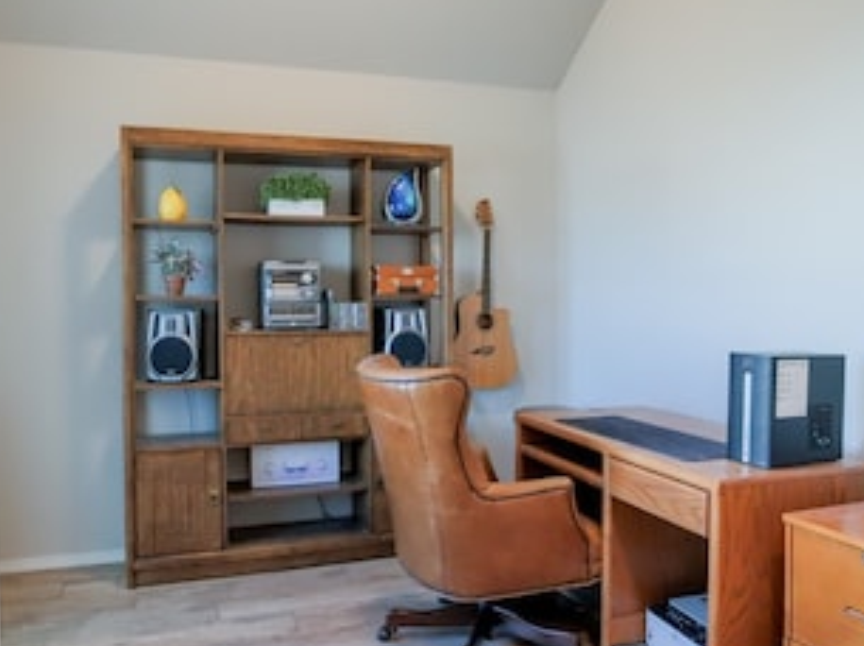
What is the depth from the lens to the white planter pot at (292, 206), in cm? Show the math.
Edges: (265, 207), (326, 207)
Actual size across the line of sight ≈ 28.3 cm
Apparent size = 326 − 265 = 61 px
Focal length ≈ 680 px
Distance = focal length × actual size ÷ apparent size = 680 × 28.3 ÷ 61 = 315.5 cm
